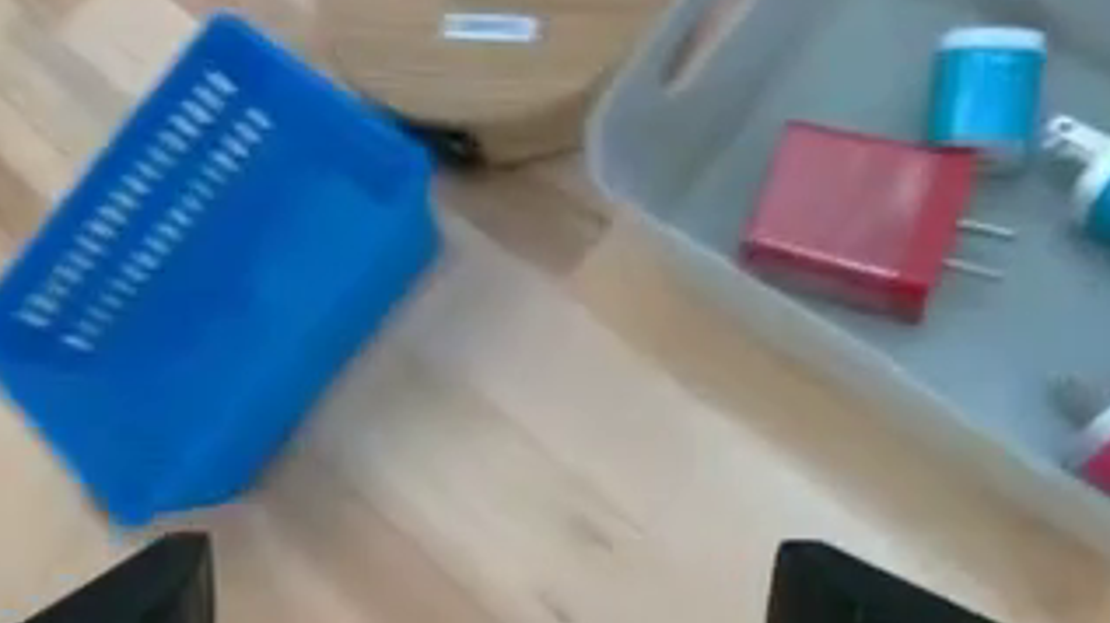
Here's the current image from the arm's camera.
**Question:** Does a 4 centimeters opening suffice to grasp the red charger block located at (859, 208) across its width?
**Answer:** no

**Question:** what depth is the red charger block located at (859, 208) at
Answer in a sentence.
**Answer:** The red charger block located at (859, 208) sits 32.9 centimeters from the camera.

